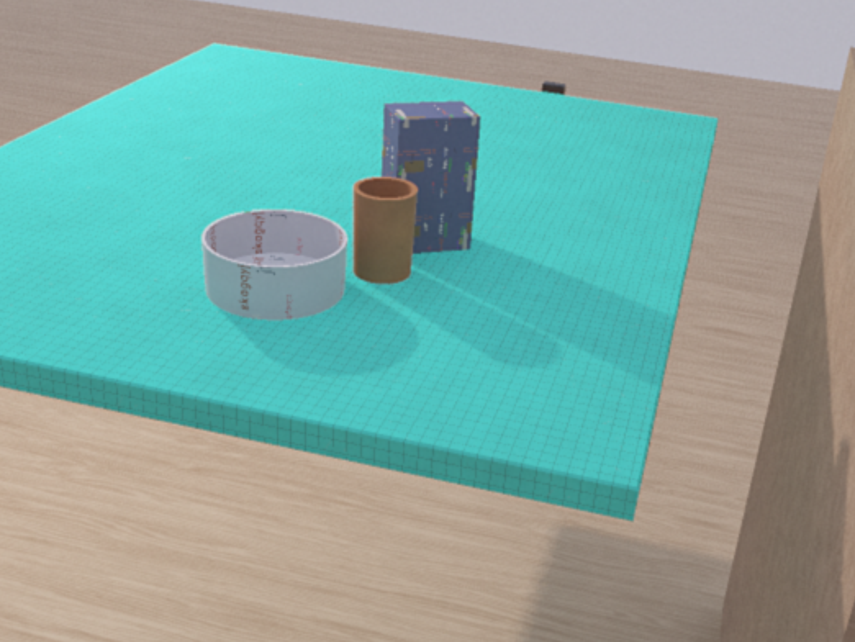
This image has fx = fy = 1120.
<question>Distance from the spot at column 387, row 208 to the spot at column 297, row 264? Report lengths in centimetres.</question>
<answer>11 cm</answer>
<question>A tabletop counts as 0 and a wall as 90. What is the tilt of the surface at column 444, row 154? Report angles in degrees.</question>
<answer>90 degrees</answer>
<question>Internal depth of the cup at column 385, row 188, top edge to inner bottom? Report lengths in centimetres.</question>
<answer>8 cm</answer>
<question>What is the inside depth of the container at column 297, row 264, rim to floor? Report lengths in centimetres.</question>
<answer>4 cm</answer>
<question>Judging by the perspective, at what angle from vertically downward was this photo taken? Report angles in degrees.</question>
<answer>62 degrees</answer>
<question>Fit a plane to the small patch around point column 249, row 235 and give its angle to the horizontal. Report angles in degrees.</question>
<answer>89 degrees</answer>
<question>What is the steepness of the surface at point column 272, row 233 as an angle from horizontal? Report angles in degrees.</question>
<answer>89 degrees</answer>
